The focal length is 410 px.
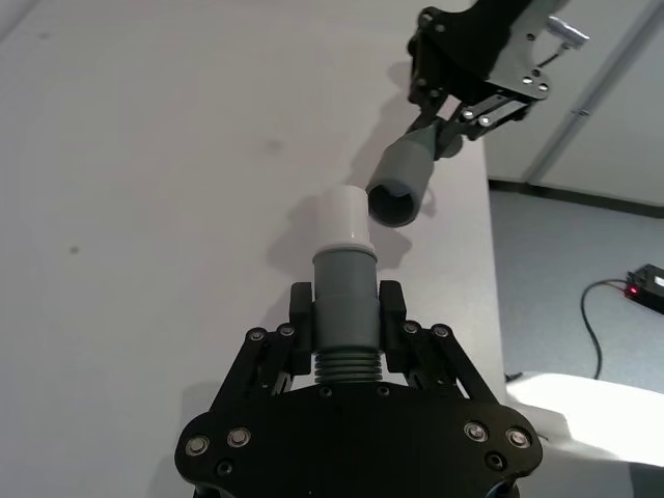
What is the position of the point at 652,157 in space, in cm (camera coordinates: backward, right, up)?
(-109.0, 86.6, 25.2)

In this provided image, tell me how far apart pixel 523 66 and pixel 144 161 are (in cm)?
28.7

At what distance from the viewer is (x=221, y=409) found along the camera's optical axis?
10.2cm

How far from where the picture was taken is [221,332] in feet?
0.88

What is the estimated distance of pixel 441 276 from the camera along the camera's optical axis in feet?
1.09

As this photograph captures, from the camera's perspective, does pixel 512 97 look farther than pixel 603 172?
No

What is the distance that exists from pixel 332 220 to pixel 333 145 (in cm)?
26.8

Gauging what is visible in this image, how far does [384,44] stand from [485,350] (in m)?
0.46

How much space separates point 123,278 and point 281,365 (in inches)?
7.54

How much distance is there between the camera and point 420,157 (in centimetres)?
21.1

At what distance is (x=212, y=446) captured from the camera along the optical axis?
0.09 meters

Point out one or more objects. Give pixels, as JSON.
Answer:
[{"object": "cable", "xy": [583, 312]}]

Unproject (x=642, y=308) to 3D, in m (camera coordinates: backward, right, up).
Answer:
(-1.147, 0.885, -0.164)

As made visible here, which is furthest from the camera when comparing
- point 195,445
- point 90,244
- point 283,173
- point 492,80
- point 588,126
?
point 588,126

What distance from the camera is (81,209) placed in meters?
0.30

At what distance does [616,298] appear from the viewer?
114.8 cm

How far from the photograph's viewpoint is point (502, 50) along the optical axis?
225 millimetres
